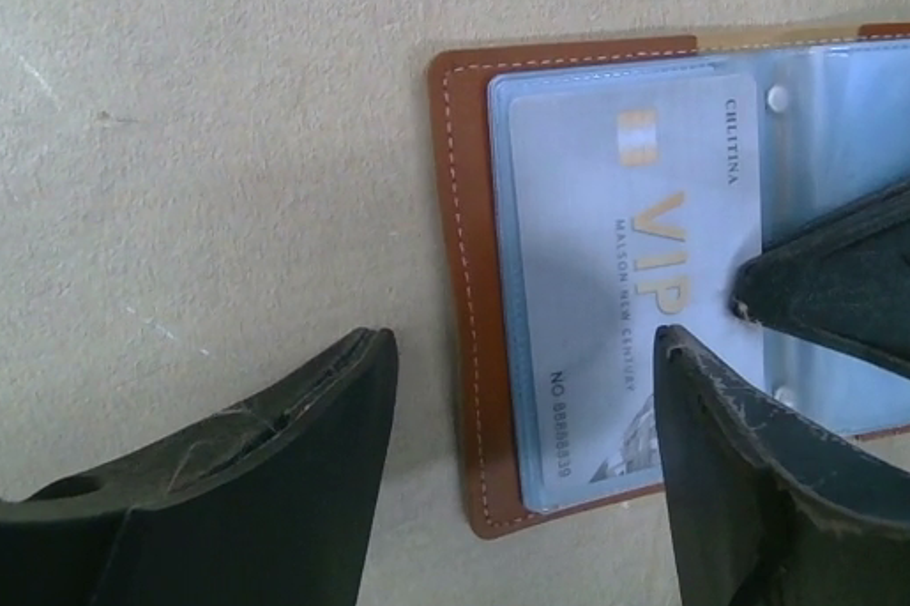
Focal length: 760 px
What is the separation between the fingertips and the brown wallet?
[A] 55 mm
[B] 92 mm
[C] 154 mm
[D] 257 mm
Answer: A
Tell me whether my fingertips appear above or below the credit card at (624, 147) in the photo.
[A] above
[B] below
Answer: B
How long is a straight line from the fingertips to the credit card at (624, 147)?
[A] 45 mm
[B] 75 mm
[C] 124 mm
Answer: A
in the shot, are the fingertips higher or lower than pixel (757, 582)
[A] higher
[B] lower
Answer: A
